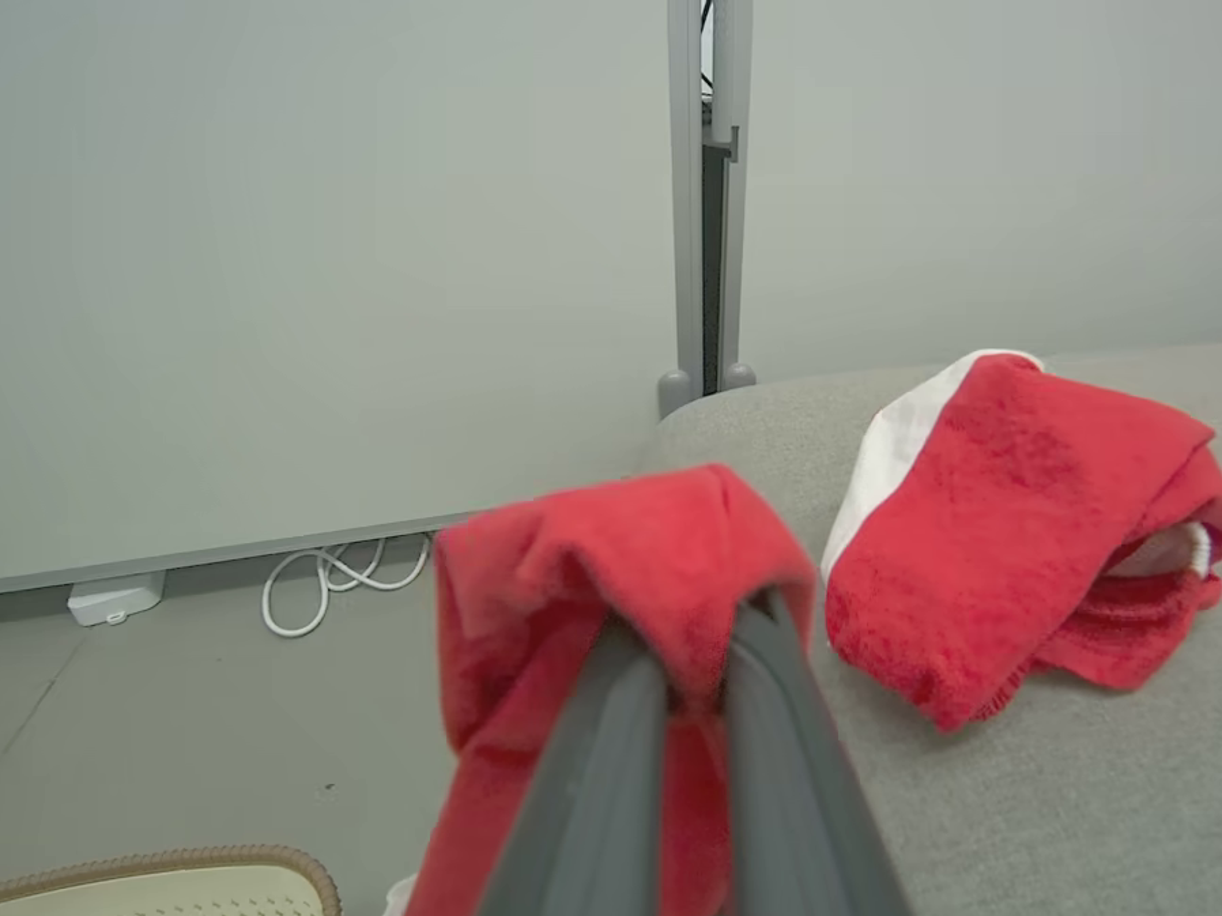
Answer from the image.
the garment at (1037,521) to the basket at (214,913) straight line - 21.9 inches
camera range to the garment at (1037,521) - 9.0 inches
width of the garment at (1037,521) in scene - 5.4 inches
